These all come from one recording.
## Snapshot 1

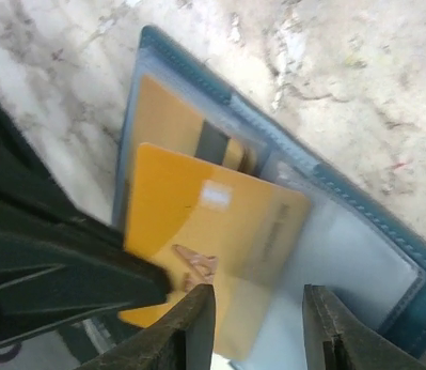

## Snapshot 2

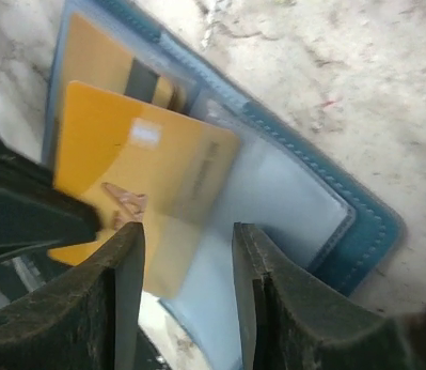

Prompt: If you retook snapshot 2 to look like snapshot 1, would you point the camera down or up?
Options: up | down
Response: up

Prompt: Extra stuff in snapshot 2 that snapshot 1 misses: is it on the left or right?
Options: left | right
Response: right

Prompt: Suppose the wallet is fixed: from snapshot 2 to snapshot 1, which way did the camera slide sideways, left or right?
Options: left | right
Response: left

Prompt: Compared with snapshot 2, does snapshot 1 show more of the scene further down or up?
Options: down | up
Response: up

